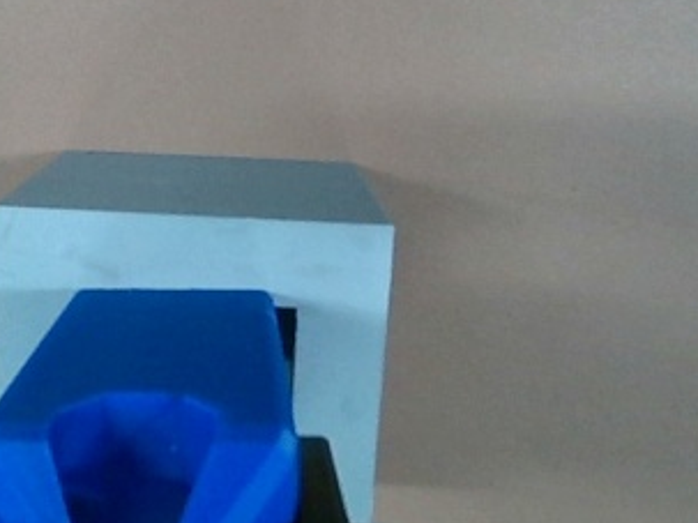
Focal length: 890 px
**If I'm looking through this camera, how far away is the spot at x=316, y=519?
a: 13 cm
b: 27 cm**
a

**what depth is the spot at x=328, y=399 at
a: 22 cm
b: 45 cm
c: 94 cm**
a

**Give the depth of the spot at x=293, y=521 relative to the camera.
a: 13 cm
b: 22 cm**
a

**For the log: distance between the spot at x=5, y=208 and the spot at x=137, y=273?**
3 cm.

**Of the spot at x=484, y=498 and the spot at x=5, y=208, which one is farther from the camera?
a: the spot at x=5, y=208
b: the spot at x=484, y=498**
b

**Estimate how far from the lens the spot at x=137, y=273 is.
a: 10 cm
b: 20 cm**
b

